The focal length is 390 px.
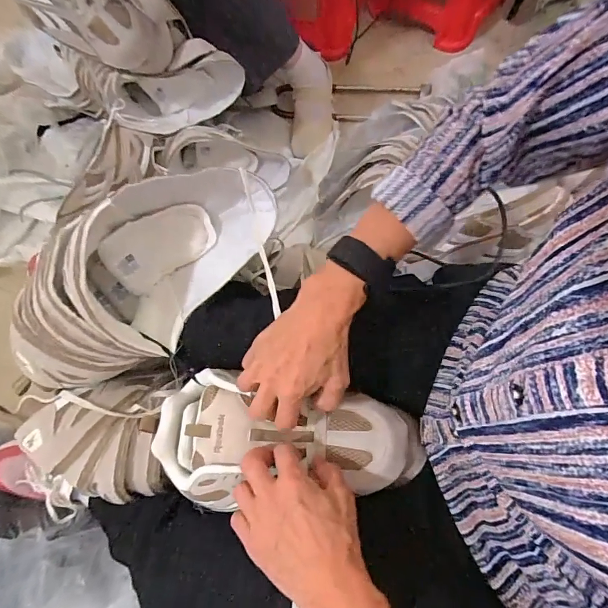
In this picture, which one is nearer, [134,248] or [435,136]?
[435,136]

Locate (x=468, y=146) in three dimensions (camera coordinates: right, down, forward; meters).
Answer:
(0.125, -0.120, 0.296)

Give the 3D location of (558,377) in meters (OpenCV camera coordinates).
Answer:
(0.128, 0.037, 0.196)

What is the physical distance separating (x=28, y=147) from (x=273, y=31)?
641 millimetres

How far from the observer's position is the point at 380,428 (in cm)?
37.9

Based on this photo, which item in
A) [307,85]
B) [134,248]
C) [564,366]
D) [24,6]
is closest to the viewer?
[564,366]

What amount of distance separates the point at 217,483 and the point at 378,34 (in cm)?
117.1

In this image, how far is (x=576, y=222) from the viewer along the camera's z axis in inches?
7.70

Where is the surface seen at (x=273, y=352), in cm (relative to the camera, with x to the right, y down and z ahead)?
(-2.6, 4.2, 33.4)

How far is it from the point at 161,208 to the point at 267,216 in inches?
4.80

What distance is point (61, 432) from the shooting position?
1.448 feet

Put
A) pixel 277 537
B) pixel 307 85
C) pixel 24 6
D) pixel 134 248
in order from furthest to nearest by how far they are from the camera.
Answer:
1. pixel 307 85
2. pixel 24 6
3. pixel 134 248
4. pixel 277 537

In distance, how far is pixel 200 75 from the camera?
2.402 ft

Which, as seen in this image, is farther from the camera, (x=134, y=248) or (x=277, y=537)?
(x=134, y=248)

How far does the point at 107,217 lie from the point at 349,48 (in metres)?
0.932

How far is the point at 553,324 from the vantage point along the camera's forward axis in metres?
0.195

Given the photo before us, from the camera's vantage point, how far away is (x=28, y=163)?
0.923 metres

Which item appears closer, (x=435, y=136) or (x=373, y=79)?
(x=435, y=136)

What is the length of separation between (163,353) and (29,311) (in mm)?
159

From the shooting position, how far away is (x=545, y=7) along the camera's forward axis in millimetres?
925

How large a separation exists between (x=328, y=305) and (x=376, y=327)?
0.113 m

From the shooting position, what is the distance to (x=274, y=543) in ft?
0.976

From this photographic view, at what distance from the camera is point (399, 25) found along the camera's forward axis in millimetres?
1057
